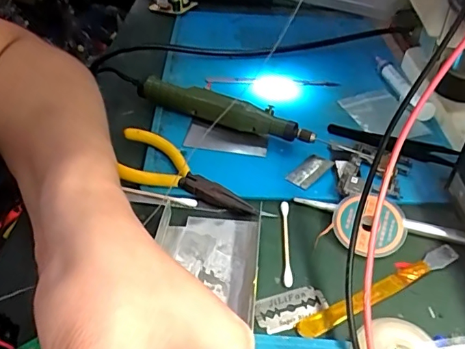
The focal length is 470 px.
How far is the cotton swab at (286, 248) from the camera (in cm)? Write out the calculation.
Opposite edges: (283, 201), (288, 288)
True size ≈ 5.6 cm
Apparent size = √((288 − 283)² + (288 − 201)²) = 87 px
Distance = focal length × true size / apparent size = 470 × 5.6 / 87 = 30.3 cm
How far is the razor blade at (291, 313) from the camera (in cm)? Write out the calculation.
Opposite edges: (255, 320), (325, 299)
True size ≈ 4.1 cm
Apparent size = √((325 − 255)² + (320 − 299)²) = 73 px
Distance = focal length × true size / apparent size = 470 × 4.1 / 73 = 26.4 cm
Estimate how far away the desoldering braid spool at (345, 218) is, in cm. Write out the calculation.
Opposite edges: (326, 228), (406, 228)
True size ≈ 5.2 cm
Apparent size = 406 − 326 = 80 px
Distance = focal length × true size / apparent size = 470 × 5.2 / 80 = 30.6 cm
